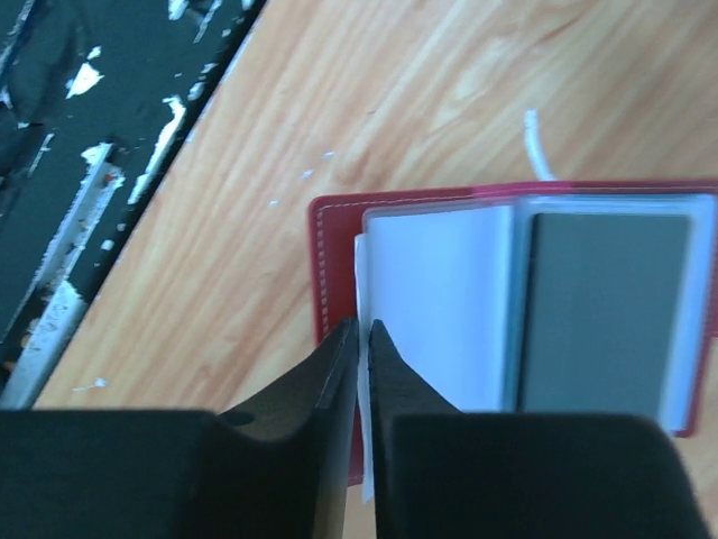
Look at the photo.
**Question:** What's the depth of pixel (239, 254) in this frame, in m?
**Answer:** Its depth is about 0.192 meters.

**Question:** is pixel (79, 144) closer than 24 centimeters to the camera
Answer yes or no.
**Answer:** yes

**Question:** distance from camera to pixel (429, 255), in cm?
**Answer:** Its depth is about 16.7 centimeters.

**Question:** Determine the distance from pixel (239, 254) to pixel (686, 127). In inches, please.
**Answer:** I get 6.8 inches.

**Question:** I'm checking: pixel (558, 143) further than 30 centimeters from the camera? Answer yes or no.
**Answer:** no

